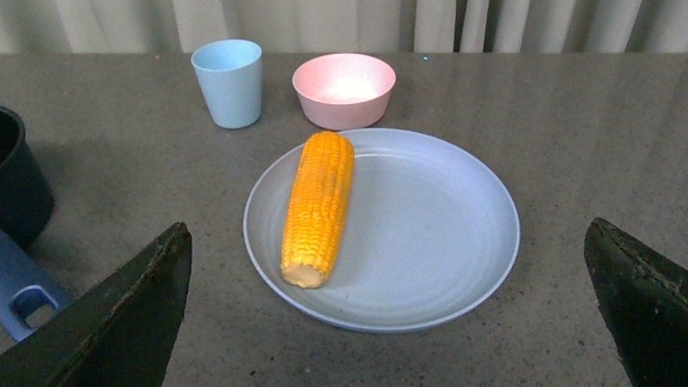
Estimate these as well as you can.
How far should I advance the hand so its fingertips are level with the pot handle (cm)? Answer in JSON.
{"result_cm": 12.0}
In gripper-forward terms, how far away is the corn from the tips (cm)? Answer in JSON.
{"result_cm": 20.9}
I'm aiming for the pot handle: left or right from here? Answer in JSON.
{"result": "left"}
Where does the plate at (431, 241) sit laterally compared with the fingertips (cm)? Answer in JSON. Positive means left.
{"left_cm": -6.2}
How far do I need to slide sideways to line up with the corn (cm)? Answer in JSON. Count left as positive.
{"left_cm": 3.3}
